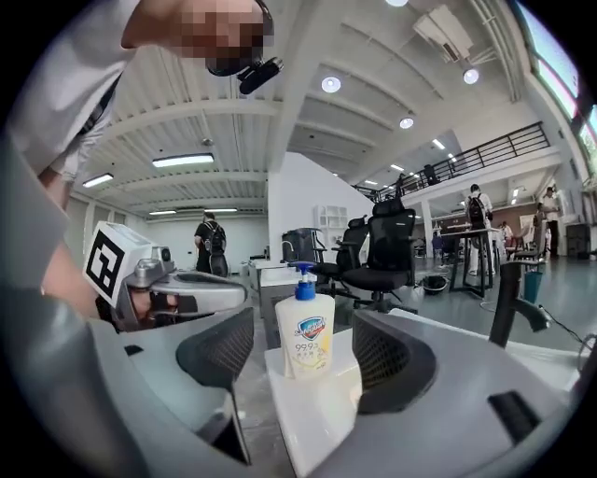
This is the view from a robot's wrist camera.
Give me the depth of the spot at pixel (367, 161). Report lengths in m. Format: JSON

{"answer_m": 6.56}

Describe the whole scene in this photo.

A fisheye view from a gripper shows its two grey jaws with dark textured pads in the foreground, around a pump bottle on a white surface. Behind it is a large, bright indoor workspace with black office chairs, tables, a railed upper level and several people. A person wearing a head-mounted device leans in at the upper left, near a second device bearing a black-and-white square marker.

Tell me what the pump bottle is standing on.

The pump bottle is standing on a white surface.

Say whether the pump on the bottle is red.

No, the pump on the bottle is blue.

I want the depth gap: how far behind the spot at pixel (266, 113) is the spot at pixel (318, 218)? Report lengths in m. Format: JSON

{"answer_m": 2.39}

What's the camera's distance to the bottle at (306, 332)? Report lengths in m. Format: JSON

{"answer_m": 0.19}

